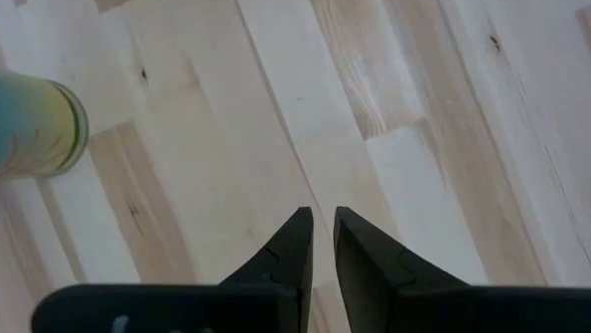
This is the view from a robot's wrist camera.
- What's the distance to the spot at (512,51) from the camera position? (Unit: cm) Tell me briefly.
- Somewhere near 21.3 cm.
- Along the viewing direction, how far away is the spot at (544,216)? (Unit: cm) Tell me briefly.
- Maybe 22.1 cm.
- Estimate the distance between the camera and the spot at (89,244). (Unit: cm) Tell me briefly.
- Approximately 22.7 cm.
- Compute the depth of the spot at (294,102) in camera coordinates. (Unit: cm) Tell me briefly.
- The depth is 21.8 cm.
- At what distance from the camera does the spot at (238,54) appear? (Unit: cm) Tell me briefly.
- That's 21.6 cm.
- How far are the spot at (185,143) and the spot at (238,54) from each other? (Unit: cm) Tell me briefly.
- I'd say 7.0 cm.
